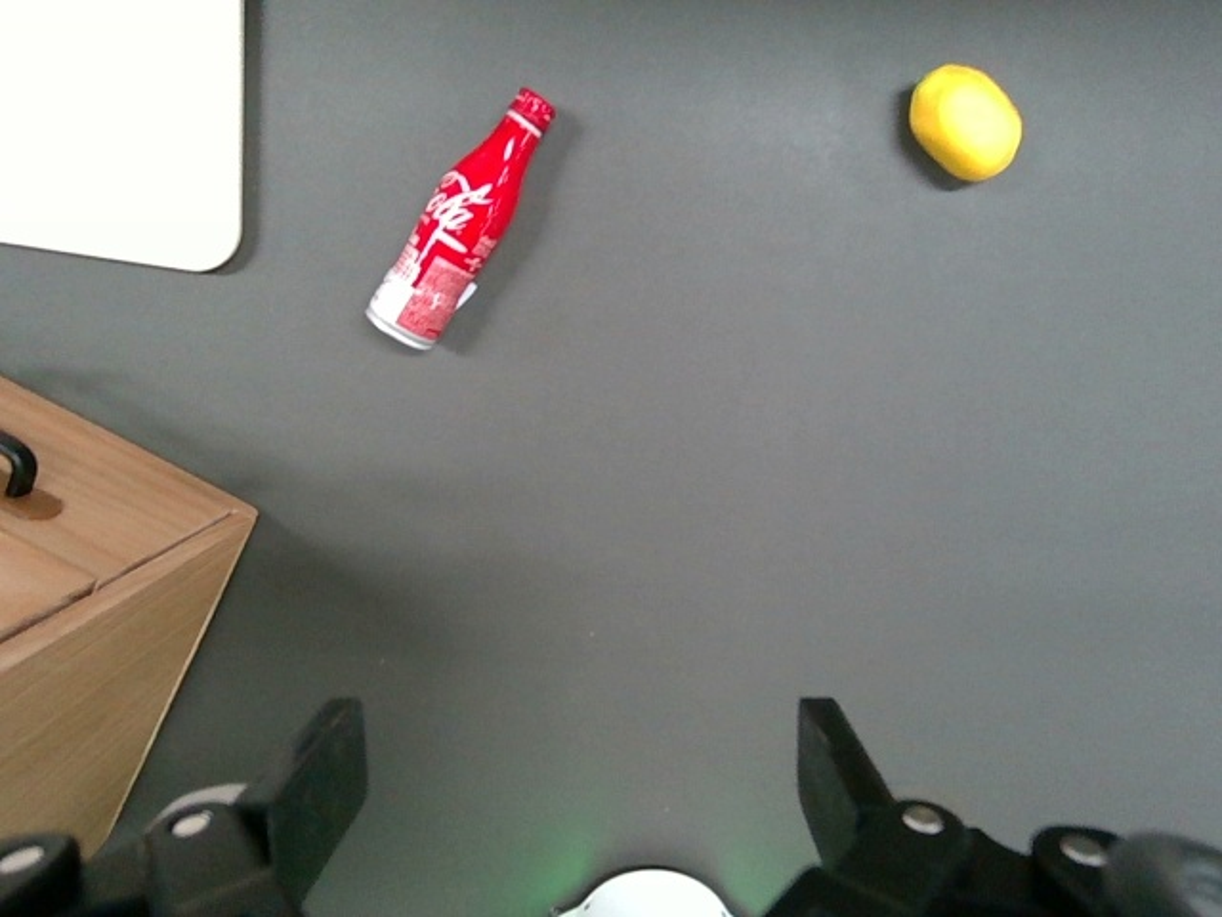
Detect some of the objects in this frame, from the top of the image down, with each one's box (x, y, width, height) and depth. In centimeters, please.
1. white rectangular board: [0, 0, 244, 271], 51.5 cm
2. yellow lemon: [909, 63, 113, 118], 47.4 cm
3. red coca-cola bottle: [367, 88, 187, 262], 47.7 cm
4. wooden drawer box: [0, 378, 256, 476], 45.2 cm

